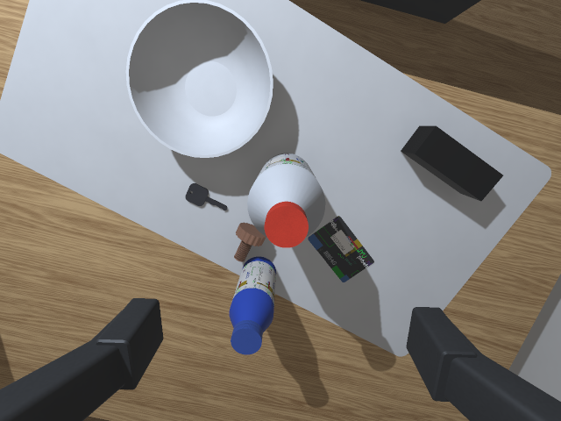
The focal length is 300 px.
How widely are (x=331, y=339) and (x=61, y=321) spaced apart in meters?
0.409

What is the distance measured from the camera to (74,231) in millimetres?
420

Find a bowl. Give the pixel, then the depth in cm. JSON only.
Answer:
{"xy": [199, 78], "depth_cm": 36.1}

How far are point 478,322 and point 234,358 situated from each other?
36.9 cm

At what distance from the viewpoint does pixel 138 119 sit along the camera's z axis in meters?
0.379

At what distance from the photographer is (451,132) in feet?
1.234

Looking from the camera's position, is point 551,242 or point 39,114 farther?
point 551,242

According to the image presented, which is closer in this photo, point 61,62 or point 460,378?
point 460,378

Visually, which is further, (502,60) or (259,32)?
(502,60)

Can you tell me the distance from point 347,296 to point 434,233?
5.83 inches

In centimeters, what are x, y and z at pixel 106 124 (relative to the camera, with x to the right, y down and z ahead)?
(-21.9, -10.7, 38.1)

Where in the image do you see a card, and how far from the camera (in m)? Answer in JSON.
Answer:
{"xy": [341, 249], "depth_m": 0.419}

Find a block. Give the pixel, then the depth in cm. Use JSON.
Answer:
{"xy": [451, 162], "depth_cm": 34.3}

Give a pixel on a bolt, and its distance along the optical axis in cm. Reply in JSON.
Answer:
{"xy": [248, 239], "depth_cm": 37.8}

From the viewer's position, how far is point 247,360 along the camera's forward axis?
0.472 m

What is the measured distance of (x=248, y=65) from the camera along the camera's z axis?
34.6cm

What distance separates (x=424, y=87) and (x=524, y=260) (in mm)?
277

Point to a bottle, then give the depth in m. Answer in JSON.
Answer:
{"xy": [286, 189], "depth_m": 0.233}

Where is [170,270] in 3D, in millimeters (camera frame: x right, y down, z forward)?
(-157, 86, 434)

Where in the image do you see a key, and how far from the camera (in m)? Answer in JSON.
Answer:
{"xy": [202, 196], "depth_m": 0.400}

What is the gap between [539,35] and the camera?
3.319ft

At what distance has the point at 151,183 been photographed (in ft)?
1.313

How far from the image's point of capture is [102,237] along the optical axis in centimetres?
42.2
